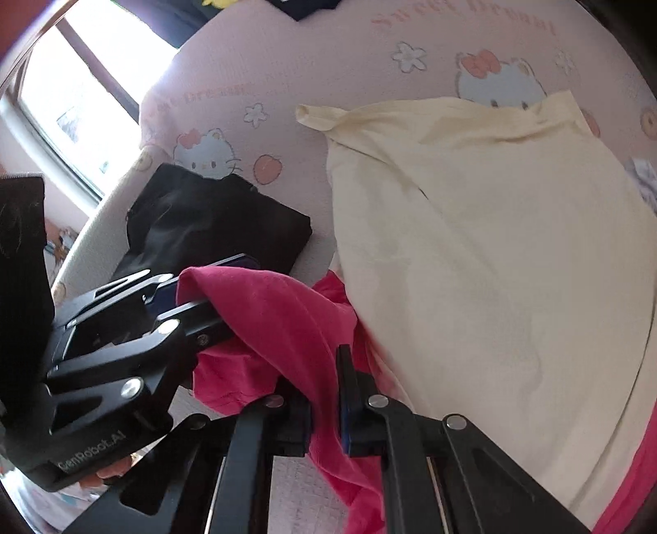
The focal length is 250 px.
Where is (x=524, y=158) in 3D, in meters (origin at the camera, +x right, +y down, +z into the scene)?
(0.262, -0.166, 0.229)

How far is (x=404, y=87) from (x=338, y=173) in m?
0.186

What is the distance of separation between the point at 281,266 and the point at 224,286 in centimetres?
21.1

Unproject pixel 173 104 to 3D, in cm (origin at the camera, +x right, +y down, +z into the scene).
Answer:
(-37.9, -44.2, 42.2)

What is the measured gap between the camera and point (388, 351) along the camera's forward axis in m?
0.202

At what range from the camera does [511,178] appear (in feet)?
0.741

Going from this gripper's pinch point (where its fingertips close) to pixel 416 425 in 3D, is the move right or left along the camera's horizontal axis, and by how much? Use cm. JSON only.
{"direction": "right", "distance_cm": 2.6}

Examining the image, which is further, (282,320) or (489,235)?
(489,235)

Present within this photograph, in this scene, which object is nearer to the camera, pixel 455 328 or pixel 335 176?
pixel 455 328

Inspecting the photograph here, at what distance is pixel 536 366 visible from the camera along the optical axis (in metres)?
0.139

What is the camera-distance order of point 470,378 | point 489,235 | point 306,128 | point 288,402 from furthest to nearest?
point 306,128 > point 489,235 > point 470,378 > point 288,402

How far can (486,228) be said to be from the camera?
0.217 m

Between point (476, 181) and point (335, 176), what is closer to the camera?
point (476, 181)

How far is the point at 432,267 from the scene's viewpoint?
8.92 inches

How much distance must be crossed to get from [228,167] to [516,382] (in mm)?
605

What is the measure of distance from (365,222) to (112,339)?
0.266 meters

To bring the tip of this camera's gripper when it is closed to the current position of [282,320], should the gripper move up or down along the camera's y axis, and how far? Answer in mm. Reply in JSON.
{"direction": "up", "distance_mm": 23}

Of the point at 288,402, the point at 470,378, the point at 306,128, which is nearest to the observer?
the point at 288,402

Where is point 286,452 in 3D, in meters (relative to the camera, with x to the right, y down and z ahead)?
(-0.013, 0.053, 0.066)

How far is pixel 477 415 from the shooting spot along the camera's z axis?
5.72 inches

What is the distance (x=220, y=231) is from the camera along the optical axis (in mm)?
240

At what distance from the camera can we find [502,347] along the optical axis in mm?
161

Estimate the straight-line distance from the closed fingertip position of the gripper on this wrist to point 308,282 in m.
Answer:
0.171

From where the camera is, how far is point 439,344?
189 millimetres

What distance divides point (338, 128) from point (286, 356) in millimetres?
384

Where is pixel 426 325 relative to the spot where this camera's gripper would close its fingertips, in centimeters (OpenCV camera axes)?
(8.3, -0.1, 7.2)

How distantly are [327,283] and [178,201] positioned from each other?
20.7 cm
